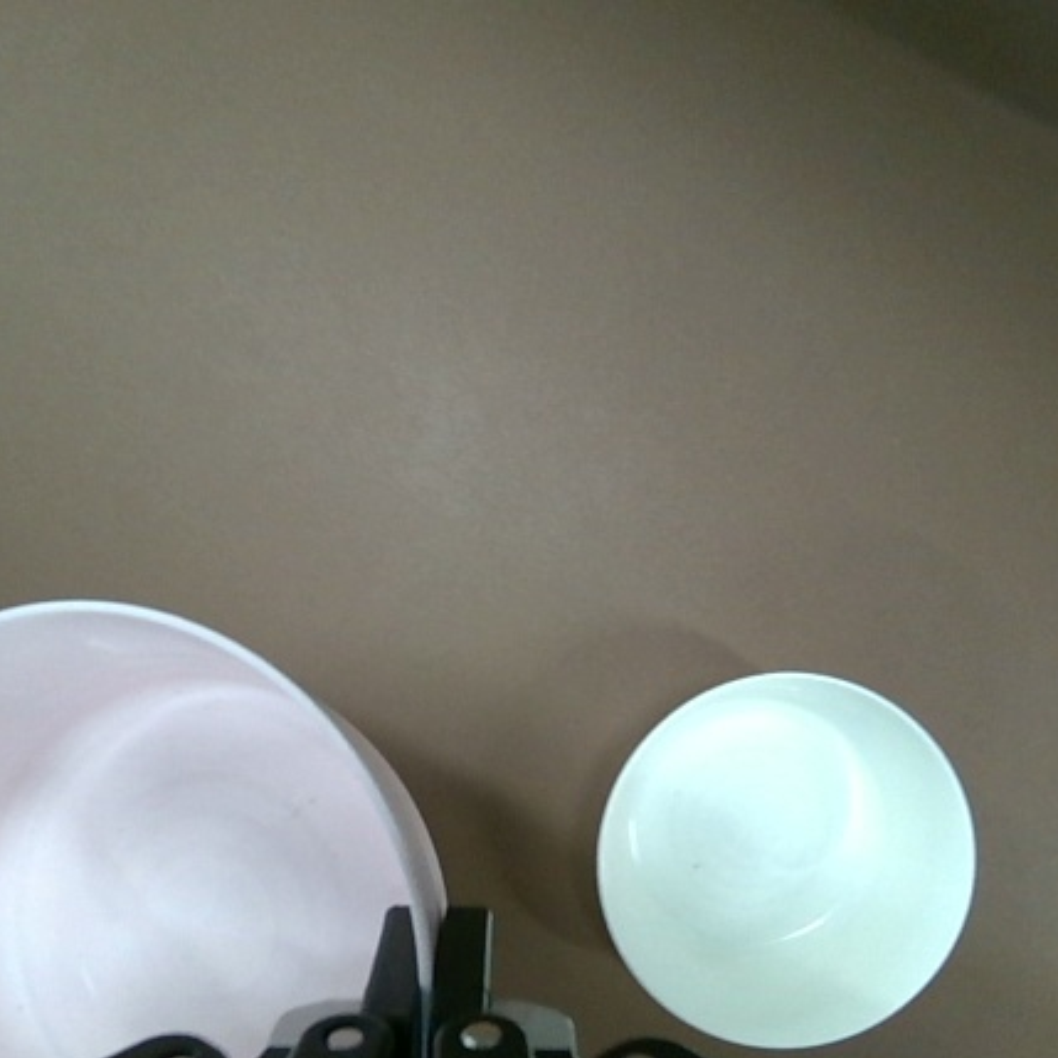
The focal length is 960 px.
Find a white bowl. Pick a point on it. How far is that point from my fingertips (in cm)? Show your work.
Where the fingertips would meet: pixel (436, 963), depth ≈ 16.4 cm
White bowl: pixel (787, 844), depth ≈ 33.9 cm
Forward = object depth − fingertip depth = 33.9 − 16.4 = 17.5 cm
Right of the fingertips ≈ 11.4 cm
Down from the fingertips ≈ 2.4 cm
Distance = √(forward² + right² + down²) = √(17.5² + 11.4² + 2.4²) = 21.0 cm
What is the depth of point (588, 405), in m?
0.341
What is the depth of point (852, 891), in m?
0.335
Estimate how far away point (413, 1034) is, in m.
0.126
